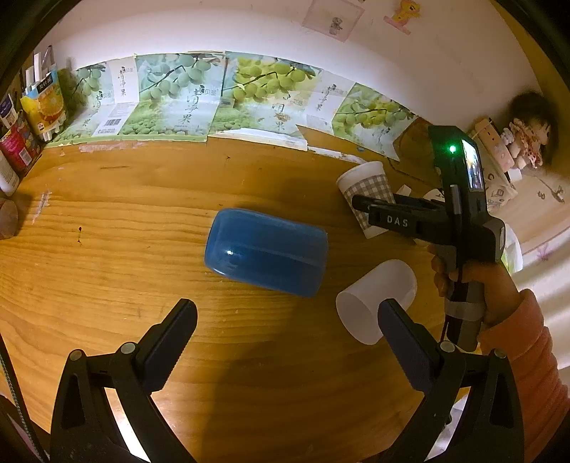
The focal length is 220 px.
Q1. To slide the blue plastic cup at 265,251 away from the frosted white cup at 374,299, which way do I push it, right or left, from the camera's view?
A1. Left

Q2. If the image centre were the origin and the x-axis pointed left, would the frosted white cup at 374,299's x value be negative or positive?
A2. Negative

